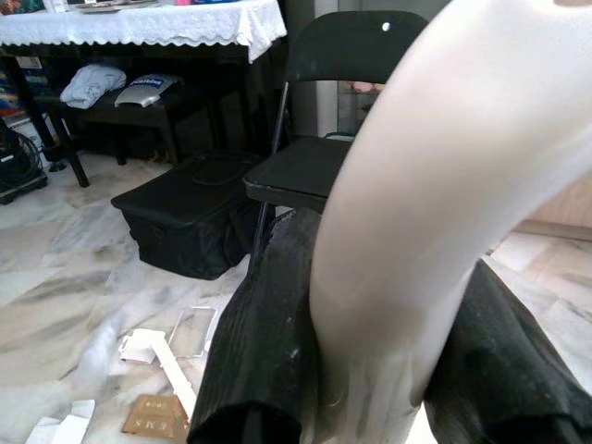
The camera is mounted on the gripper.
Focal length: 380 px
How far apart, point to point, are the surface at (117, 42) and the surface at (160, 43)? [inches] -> 7.0 in.
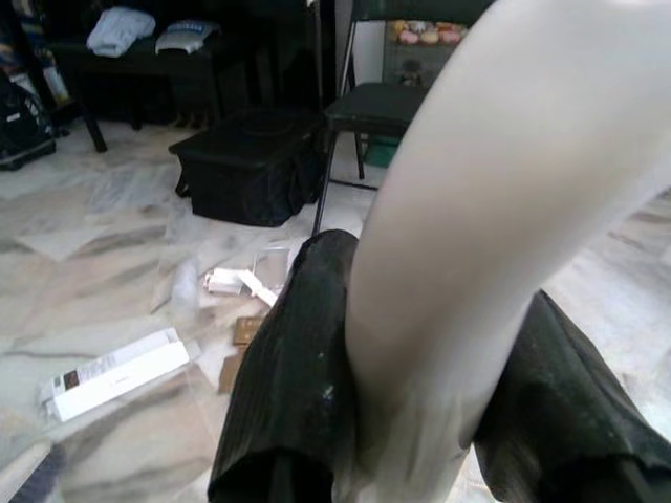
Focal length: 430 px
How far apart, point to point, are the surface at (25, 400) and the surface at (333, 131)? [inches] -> 37.1 in.
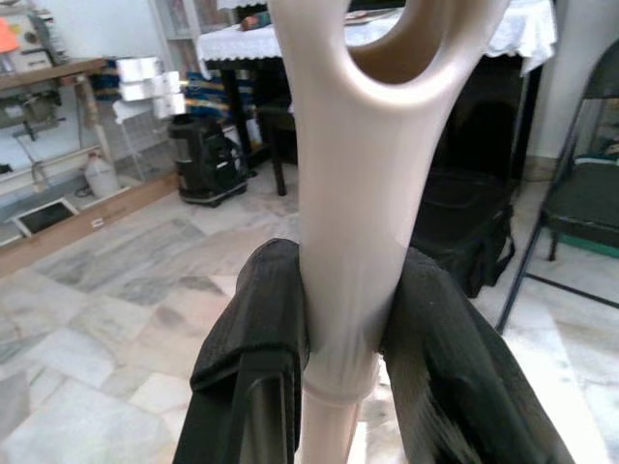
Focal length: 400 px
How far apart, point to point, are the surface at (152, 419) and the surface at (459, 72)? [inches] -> 42.4 in.
